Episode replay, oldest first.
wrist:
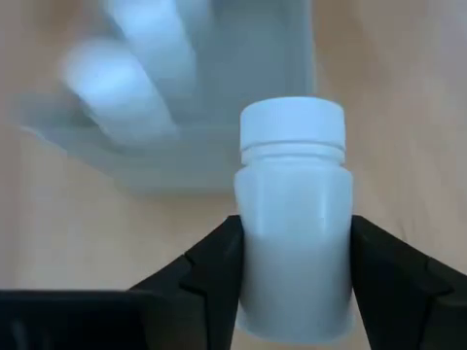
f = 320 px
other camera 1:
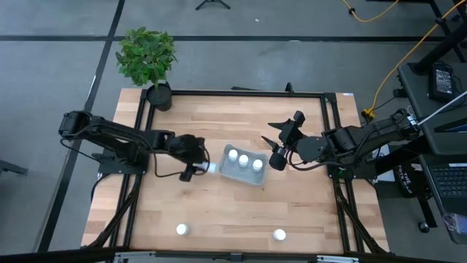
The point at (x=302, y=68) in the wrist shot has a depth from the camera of 25.2 centimetres.
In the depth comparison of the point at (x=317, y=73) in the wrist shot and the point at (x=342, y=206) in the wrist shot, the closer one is the point at (x=342, y=206) in the wrist shot.
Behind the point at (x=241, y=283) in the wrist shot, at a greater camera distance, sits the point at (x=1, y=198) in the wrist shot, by 13.0 centimetres.
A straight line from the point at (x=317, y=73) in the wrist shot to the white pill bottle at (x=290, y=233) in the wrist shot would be 19.2 centimetres long.
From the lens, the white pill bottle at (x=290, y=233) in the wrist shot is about 9.2 centimetres away.
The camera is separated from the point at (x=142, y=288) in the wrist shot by 6.4 centimetres.
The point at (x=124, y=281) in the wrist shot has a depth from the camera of 19.7 centimetres.
